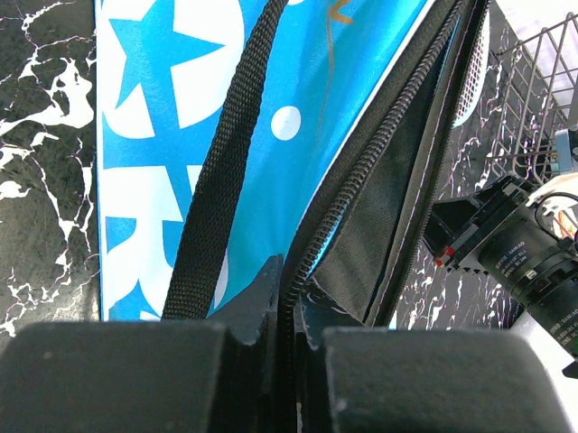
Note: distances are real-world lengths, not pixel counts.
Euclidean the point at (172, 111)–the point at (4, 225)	11.6 cm.
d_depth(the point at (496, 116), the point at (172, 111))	28.5 cm.
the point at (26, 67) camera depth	19.6 cm.
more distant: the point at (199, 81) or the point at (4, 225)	The point at (199, 81).
